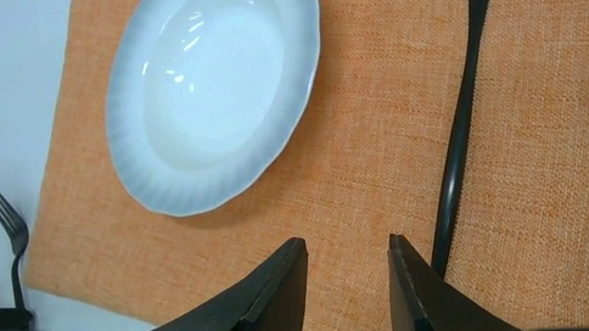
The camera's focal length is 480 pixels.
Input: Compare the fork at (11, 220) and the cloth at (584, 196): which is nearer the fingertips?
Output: cloth
